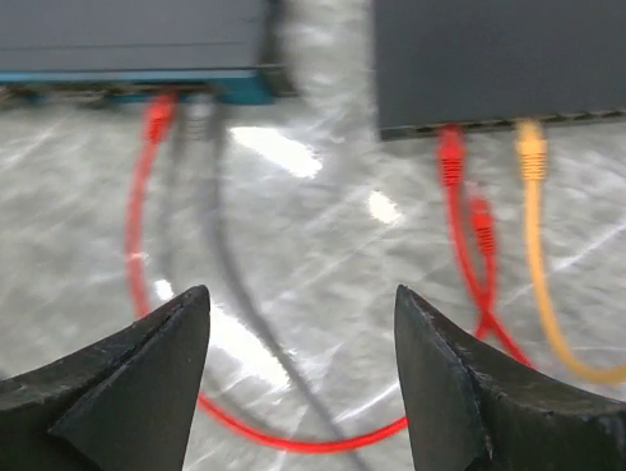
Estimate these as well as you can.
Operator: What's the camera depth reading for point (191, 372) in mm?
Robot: 129 mm
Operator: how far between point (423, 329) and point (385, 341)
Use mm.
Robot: 193 mm
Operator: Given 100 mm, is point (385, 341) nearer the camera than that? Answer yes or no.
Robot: no
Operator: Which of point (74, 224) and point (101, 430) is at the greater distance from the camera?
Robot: point (74, 224)
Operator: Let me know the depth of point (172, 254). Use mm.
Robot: 330 mm
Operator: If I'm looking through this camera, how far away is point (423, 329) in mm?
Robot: 107 mm
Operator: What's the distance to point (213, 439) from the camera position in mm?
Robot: 306 mm
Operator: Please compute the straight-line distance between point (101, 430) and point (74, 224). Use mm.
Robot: 305 mm
